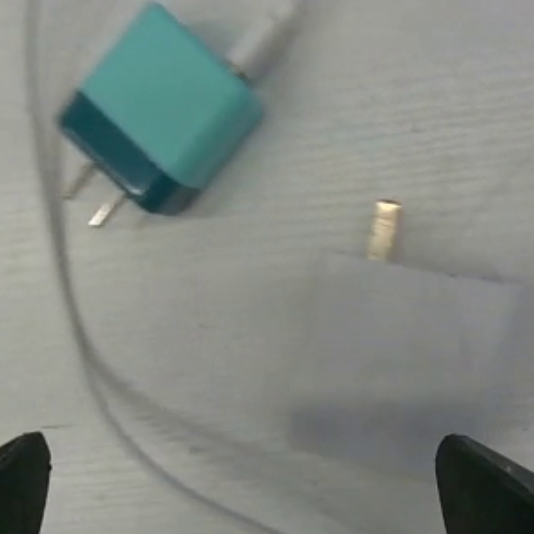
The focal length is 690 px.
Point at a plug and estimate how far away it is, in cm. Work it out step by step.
Location: (160, 111)
Opposite edges: (104, 56), (228, 158)
Size in pixels = √((228 - 104)² + (158 - 56)²) = 161 px
Actual size ≈ 4.3 cm
Distance from the camera = focal length × actual size / size in pixels = 690 × 4.3 / 161 = 18.4 cm
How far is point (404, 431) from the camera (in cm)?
19.2
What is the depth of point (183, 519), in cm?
23.7
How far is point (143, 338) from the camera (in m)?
0.229
